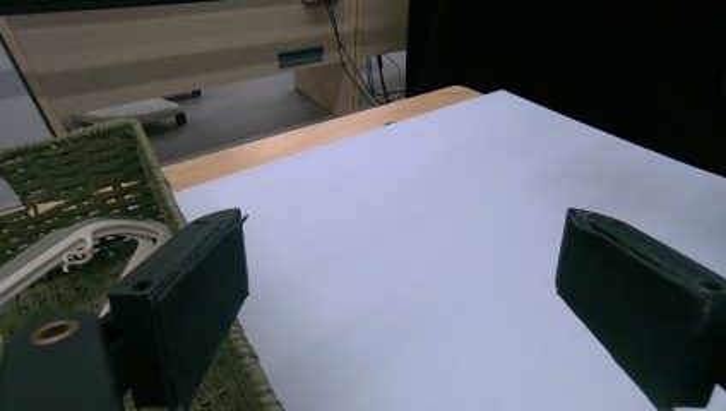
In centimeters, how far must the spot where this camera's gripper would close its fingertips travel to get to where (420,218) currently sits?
29.4

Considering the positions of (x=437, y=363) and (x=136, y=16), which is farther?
(x=136, y=16)

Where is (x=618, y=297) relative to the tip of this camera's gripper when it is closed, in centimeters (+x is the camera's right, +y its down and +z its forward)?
(4.3, 1.1, -3.8)

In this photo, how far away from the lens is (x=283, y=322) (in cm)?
29.2

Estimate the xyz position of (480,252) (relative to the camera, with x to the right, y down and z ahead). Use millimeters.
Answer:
(115, 46, 366)

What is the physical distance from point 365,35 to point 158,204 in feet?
5.183

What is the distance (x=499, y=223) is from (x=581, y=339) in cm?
14.2

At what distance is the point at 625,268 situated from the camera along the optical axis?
7.3cm

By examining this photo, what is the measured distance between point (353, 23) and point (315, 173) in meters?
1.383

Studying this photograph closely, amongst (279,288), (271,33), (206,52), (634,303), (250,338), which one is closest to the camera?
(634,303)

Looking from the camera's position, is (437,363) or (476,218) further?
(476,218)

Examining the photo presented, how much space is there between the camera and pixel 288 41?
1502 mm

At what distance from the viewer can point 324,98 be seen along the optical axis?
201.2 centimetres

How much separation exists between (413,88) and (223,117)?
0.974 m

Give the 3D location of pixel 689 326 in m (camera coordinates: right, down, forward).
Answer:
(0.054, 0.020, 0.061)

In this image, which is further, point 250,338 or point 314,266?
point 314,266

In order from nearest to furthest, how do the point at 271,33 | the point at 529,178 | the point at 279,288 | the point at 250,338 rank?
the point at 250,338
the point at 279,288
the point at 529,178
the point at 271,33

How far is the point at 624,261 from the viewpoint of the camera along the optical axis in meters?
0.074

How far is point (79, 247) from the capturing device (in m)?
0.298

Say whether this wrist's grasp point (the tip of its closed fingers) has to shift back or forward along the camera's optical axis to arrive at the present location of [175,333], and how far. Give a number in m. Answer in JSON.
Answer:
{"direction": "back", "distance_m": 0.050}

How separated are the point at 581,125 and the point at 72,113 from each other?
143.6 centimetres

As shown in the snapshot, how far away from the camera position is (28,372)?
0.050 meters

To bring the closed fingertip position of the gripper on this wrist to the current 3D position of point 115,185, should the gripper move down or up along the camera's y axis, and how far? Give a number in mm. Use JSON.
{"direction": "up", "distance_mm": 24}

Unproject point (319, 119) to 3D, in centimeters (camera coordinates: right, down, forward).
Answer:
(-22.7, -44.8, 191.9)

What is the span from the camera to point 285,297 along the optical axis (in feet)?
1.025

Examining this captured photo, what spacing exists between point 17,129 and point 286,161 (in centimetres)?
111.8

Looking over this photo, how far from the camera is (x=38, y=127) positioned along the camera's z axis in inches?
44.09
